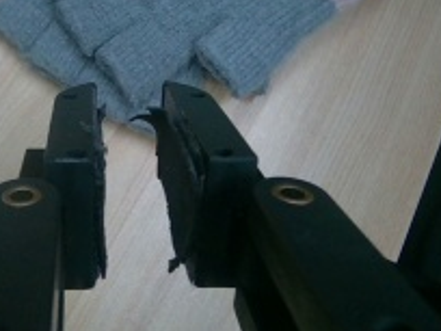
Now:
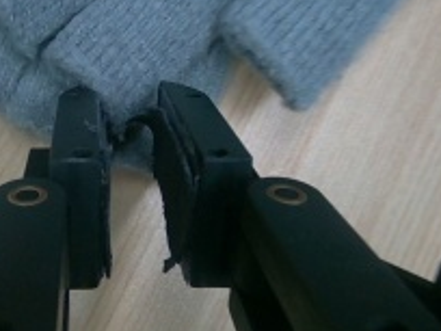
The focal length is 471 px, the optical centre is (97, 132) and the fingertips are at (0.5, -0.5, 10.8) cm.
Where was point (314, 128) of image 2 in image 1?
[253, 122]
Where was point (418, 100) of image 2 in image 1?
[315, 116]
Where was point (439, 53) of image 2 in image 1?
[328, 90]
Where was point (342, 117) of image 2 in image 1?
[269, 119]
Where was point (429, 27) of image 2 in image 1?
[321, 74]
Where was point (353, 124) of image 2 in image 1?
[276, 125]
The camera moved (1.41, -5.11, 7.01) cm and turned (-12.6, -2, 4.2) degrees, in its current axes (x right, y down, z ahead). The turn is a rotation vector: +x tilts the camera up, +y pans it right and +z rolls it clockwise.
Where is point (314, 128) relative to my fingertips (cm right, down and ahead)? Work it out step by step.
Match in image 1: (253, 122)
Lens distortion: small
Corrected for the turn = (253, 122) rotated by (12.6, 2, -4.2) degrees = (272, 3)
Shift in y = 3 − 128 = -125 px
Pixels from centre = 3 − 132 = -129 px
Depth = (focal length × move down − pixels from centre × move ahead) ÷ shift = (471 × (-5.11) − (-129) × 7.01) ÷ (-125) = (-2406.81 − (-904.29)) ÷ (-125) = -1502.52 ÷ (-125) = 12.0 cm
Right of the camera = (x − centre x) × depth ÷ focal length = (314 − 97) × 12.0 ÷ 471 = 5.5 cm
Down from the camera = (y − centre y) × depth ÷ focal length = (128 − 132) × 12.0 ÷ 471 = -0.1 cm
Offset = (right, down, depth) − fingertips = (5.5, -0.1, 12.0) − (0.5, -0.5, 10.8) = (5.0, 0.4, 1.2) cm
Between the fingers? no
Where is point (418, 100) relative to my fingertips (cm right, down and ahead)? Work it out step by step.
Match in image 1: (315, 116)
Lens distortion: small
Corrected for the turn = (315, 116) rotated by (12.6, 2, -4.2) degrees = (338, -9)
Shift in y = -9 − 100 = -109 px
Pixels from centre = -9 − 132 = -141 px
Depth = (focal length × move down − pixels from centre × move ahead) ÷ shift = (471 × (-5.11) − (-141) × 7.01) ÷ (-109) = (-2406.81 − (-988.41)) ÷ (-109) = -1418.4 ÷ (-109) = 13.0 cm
Right of the camera = (x − centre x) × depth ÷ focal length = (418 − 97) × 13.0 ÷ 471 = 8.9 cm
Down from the camera = (y − centre y) × depth ÷ focal length = (100 − 132) × 13.0 ÷ 471 = -0.9 cm
Offset = (right, down, depth) − fingertips = (8.9, -0.9, 13.0) − (0.5, -0.5, 10.8) = (8.4, -0.4, 2.2) cm
Between the fingers? no
